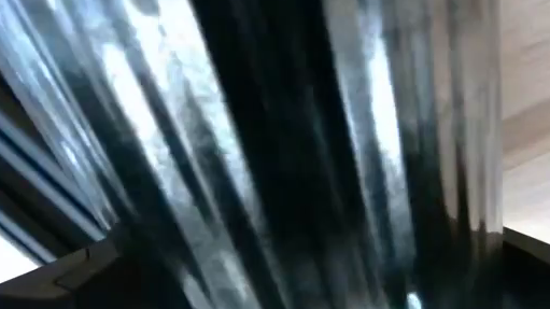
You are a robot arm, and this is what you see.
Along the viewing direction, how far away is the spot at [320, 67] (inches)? Around 1.8 in.
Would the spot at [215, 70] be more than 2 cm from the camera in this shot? Yes.
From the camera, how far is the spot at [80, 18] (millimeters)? It's about 46 mm away.
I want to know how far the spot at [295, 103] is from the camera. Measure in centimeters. About 4.7 cm from the camera.
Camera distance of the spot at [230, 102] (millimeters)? That's 47 mm.
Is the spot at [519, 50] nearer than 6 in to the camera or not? Yes.
